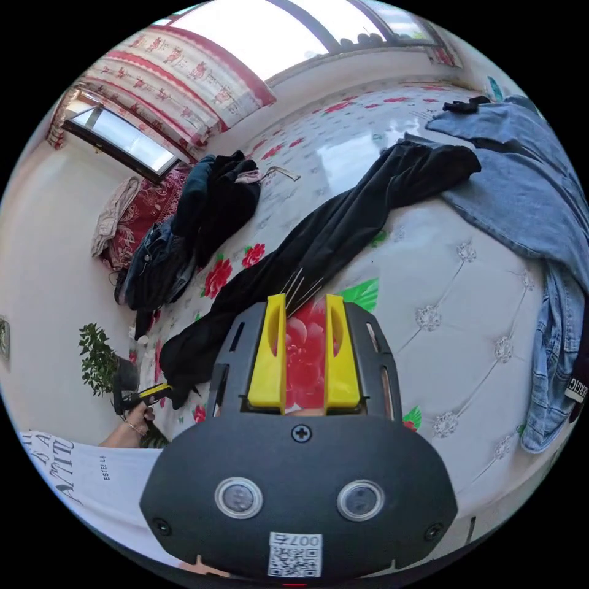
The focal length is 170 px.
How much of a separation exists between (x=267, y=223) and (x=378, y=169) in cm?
35.3

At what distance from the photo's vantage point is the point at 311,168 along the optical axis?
498mm

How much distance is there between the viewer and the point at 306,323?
308 millimetres

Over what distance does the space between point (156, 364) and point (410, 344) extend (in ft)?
3.313

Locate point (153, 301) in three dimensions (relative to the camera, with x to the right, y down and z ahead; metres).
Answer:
(-0.673, 0.008, 0.671)

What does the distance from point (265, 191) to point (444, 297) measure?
0.690 meters

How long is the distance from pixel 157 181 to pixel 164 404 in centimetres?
178.6

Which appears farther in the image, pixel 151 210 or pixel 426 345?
pixel 151 210

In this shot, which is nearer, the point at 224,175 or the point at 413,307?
the point at 413,307

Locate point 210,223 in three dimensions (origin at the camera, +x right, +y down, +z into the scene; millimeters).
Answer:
(-295, -274, 540)

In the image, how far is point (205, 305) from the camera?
1.791ft

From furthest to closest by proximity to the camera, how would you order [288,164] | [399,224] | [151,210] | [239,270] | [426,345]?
[151,210]
[288,164]
[239,270]
[399,224]
[426,345]

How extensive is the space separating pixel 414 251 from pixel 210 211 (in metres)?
0.594

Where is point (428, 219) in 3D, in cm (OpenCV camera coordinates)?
(24.7, -14.7, 23.8)

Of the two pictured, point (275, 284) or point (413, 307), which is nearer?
point (413, 307)

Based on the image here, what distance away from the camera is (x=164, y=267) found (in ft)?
2.013

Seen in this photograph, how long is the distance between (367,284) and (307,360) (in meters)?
0.161

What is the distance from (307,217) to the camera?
373 millimetres

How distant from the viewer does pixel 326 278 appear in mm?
309

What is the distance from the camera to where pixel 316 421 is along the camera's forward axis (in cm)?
4.7

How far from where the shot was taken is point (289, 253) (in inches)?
14.10

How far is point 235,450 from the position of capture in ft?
0.129

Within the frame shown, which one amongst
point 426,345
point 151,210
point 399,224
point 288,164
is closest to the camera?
point 426,345
